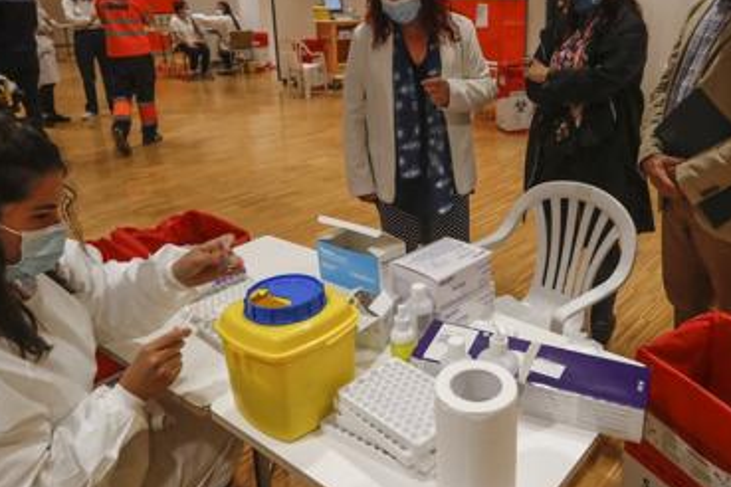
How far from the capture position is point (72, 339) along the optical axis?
1.24 metres

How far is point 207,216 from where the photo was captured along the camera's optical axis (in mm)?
2103

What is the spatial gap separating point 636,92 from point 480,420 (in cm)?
154

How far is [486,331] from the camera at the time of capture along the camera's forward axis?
3.75 feet

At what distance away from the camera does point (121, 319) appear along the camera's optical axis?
141 cm

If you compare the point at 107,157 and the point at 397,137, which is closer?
the point at 397,137

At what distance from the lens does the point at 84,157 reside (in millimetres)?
5585

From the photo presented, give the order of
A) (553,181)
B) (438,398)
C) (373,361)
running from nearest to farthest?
(438,398), (373,361), (553,181)

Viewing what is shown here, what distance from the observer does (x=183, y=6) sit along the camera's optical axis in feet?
31.7

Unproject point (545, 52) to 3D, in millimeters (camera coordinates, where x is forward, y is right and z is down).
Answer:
(2070, 653, -692)

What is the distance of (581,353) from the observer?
3.37 ft

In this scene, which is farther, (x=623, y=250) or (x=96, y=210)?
(x=96, y=210)

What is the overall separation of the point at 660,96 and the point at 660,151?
191 millimetres

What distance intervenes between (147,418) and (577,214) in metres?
1.31

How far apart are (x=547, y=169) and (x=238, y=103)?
249 inches

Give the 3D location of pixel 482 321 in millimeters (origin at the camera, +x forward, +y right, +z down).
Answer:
(1287, 252, 164)

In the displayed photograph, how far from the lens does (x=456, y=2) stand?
6.52 meters

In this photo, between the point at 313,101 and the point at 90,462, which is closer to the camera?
the point at 90,462

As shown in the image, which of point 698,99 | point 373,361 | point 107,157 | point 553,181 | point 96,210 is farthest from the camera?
point 107,157

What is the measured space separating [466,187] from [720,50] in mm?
939

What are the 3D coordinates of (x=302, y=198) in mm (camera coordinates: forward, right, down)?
(4364, -428, -326)

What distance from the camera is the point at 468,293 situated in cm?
127

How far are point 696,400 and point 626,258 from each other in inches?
23.3
